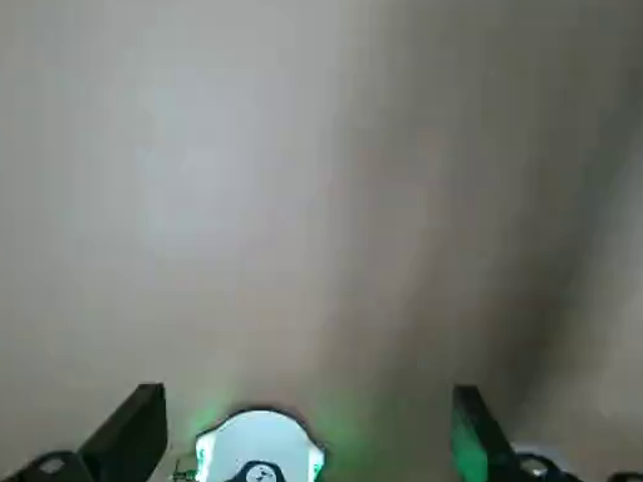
The point at (178, 137) is at a depth of 57.6 centimeters.
In the real scene, the point at (285, 473) and the point at (465, 448) are separated by 59.2 centimeters, point to point.
Between the point at (285, 473) and the point at (465, 448), the one closer to the camera is the point at (465, 448).
Between the point at (445, 433) and the point at (286, 206), the one that lies farther from the camera is the point at (445, 433).
